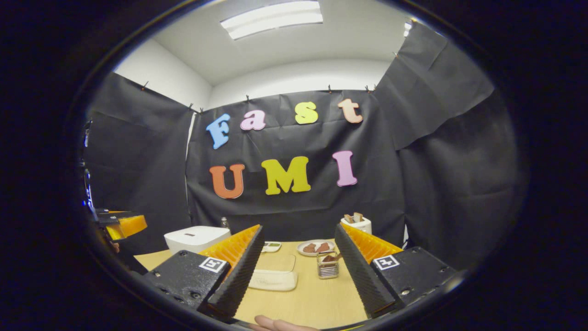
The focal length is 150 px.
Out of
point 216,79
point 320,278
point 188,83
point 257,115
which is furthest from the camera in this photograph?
point 216,79

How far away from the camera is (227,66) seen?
1.804m

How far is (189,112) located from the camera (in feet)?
3.776

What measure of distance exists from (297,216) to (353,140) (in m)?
0.834

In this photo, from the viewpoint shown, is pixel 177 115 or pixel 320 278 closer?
pixel 320 278

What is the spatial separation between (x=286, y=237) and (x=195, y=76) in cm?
310.7

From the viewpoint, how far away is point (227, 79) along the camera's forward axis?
6.835 ft

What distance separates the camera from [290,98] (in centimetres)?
132.0

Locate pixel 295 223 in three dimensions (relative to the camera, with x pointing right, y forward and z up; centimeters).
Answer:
(-1.1, 107.0, -48.7)

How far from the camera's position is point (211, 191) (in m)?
1.088

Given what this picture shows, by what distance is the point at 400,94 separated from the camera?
2.718 ft

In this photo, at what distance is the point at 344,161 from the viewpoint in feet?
3.731

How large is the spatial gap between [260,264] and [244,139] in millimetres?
1092

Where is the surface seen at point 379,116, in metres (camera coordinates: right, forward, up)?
(0.790, 1.168, 0.556)

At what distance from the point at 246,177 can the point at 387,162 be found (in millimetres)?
1171

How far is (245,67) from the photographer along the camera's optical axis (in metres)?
1.946

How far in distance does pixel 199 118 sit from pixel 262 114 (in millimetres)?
716

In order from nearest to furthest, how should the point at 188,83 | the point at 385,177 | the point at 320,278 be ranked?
the point at 320,278, the point at 385,177, the point at 188,83

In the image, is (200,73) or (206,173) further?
(200,73)

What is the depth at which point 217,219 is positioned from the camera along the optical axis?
102.9 centimetres

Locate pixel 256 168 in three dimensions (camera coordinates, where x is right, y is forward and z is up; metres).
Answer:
(-0.327, 1.160, 0.002)

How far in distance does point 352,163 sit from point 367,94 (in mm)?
892

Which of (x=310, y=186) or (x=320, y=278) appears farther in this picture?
(x=310, y=186)
